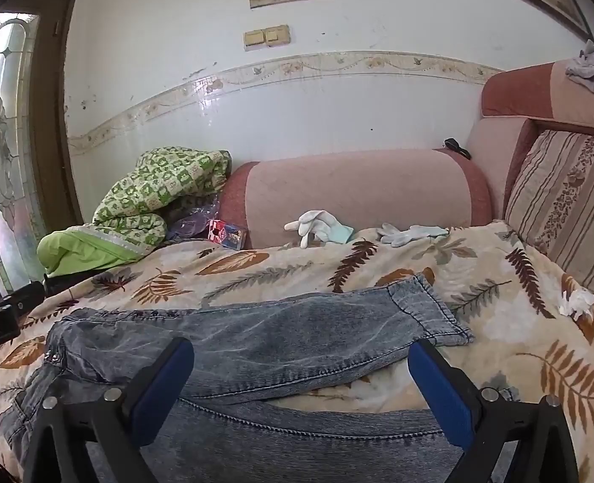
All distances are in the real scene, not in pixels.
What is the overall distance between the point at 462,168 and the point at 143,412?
0.85 meters

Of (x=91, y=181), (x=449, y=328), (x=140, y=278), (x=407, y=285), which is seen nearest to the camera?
(x=449, y=328)

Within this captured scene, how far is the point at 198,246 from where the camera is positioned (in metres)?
0.67

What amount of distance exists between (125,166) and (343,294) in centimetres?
111.2

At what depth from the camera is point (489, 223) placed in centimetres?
60.3

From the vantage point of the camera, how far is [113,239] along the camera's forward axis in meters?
0.57

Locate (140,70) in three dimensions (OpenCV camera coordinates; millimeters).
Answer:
(-686, -778, 814)

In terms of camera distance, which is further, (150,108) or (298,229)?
(150,108)

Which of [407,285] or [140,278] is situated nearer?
[407,285]

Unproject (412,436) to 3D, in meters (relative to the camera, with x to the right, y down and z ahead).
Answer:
(0.092, 0.152, 0.147)

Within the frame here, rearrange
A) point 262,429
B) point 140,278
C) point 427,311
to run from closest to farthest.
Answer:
point 262,429 < point 427,311 < point 140,278

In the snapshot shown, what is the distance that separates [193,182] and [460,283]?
70.7 centimetres

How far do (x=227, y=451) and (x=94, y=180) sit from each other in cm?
136.8

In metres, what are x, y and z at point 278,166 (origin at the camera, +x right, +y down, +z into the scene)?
(-0.053, -0.217, 0.734)

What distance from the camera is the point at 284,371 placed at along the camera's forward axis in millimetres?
237

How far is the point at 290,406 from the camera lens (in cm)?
21.7

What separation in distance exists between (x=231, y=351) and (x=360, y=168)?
569mm

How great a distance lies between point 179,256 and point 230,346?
413 millimetres

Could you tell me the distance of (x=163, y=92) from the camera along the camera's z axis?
850mm

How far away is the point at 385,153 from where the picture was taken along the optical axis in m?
0.72

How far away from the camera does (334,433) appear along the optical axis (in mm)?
163

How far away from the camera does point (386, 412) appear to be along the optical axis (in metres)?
0.17

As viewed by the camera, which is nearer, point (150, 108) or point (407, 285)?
point (407, 285)
